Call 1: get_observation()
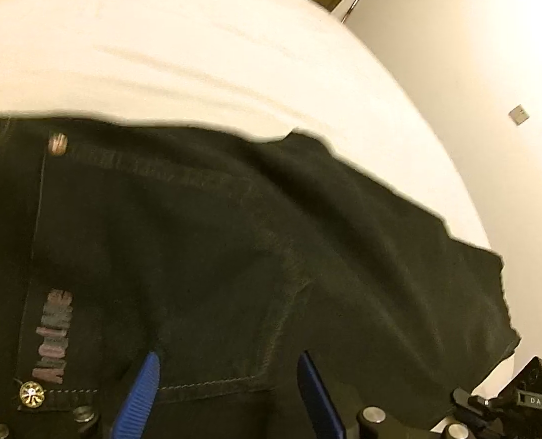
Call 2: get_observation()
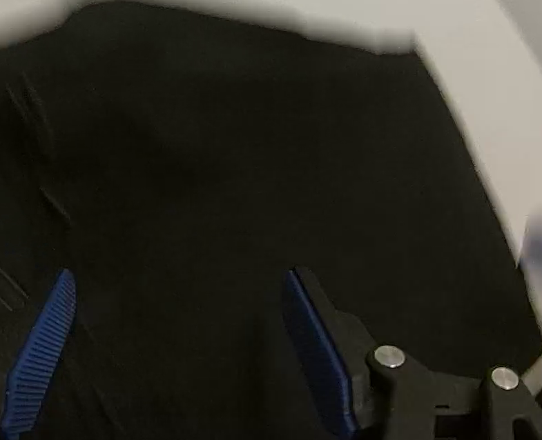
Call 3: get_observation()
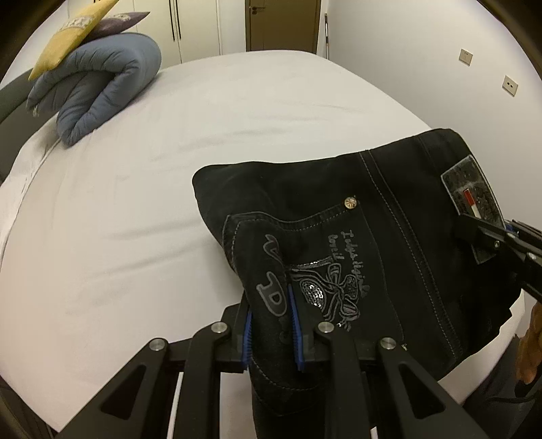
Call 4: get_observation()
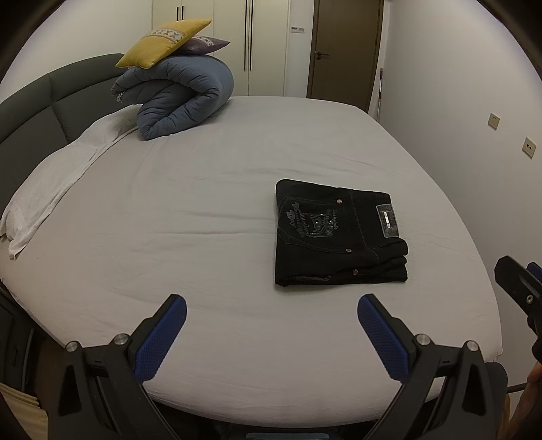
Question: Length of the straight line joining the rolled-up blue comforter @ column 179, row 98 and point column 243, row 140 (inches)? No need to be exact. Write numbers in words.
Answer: Eighteen inches.

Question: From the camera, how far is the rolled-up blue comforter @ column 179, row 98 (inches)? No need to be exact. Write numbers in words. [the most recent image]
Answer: Thirty inches.

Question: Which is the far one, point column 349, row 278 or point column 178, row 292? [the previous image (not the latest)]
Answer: Point column 178, row 292.

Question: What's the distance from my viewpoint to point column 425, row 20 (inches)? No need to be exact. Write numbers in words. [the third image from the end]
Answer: Thirteen inches.

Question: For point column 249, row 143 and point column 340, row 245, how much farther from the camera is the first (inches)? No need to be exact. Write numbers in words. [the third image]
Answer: Seven inches.

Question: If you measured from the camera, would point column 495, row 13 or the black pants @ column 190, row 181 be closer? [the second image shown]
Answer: The black pants @ column 190, row 181.

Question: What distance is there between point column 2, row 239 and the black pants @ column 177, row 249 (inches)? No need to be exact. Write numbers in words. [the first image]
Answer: Three inches.

